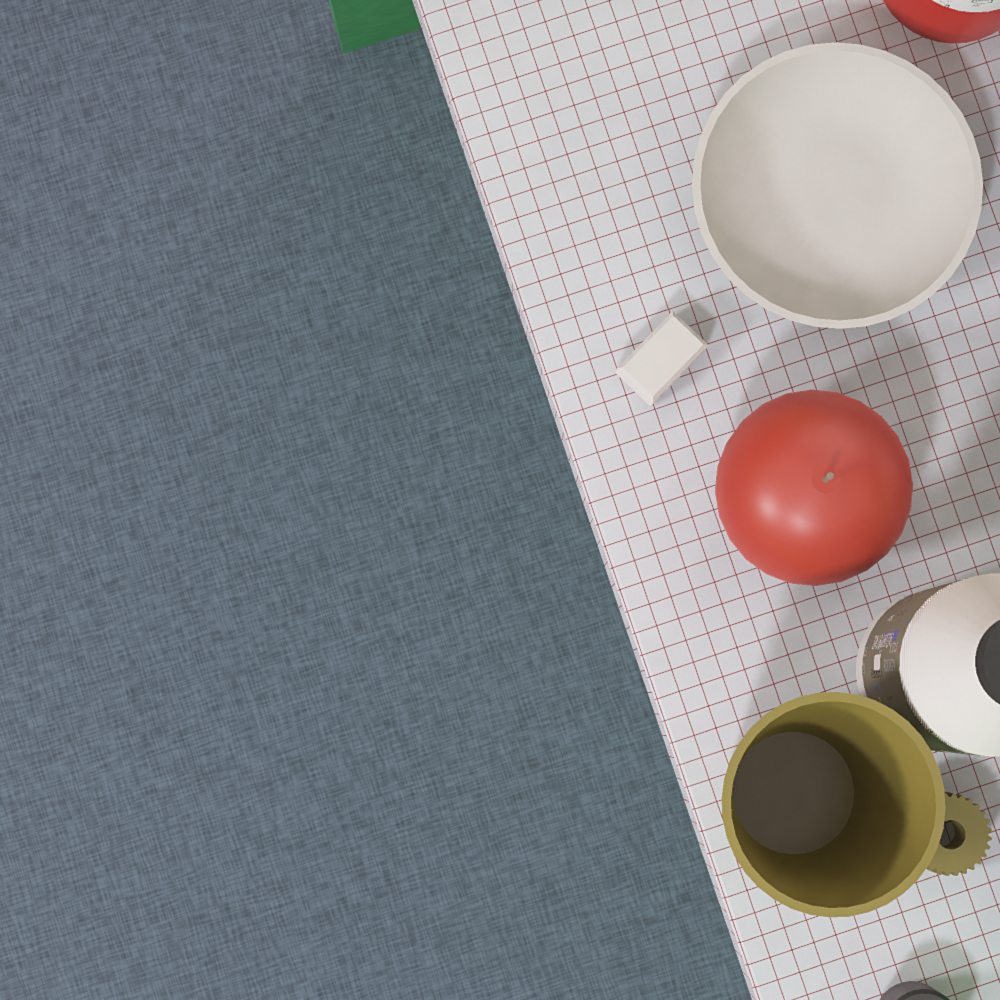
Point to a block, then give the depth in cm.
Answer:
(661, 358), 84.8 cm

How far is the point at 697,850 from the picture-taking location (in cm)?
171.6

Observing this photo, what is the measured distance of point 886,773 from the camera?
0.797 meters

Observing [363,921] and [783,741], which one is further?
[363,921]

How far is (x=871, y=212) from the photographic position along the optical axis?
864 mm

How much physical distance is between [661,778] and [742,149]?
92.3 cm

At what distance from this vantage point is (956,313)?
0.865 metres

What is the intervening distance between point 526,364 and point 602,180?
2.887 feet

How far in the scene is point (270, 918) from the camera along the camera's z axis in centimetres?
171.2

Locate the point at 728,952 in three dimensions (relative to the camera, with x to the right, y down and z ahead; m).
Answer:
(0.168, 0.333, 1.710)

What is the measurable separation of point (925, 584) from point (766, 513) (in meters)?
0.090

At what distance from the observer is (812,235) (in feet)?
2.833

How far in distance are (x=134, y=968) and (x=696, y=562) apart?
38.31 inches

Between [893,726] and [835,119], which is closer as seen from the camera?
[893,726]

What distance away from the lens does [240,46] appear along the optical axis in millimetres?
1771

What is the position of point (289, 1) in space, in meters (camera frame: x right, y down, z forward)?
(-0.161, -0.381, 1.774)

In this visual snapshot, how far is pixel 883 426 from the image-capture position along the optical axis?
0.812m
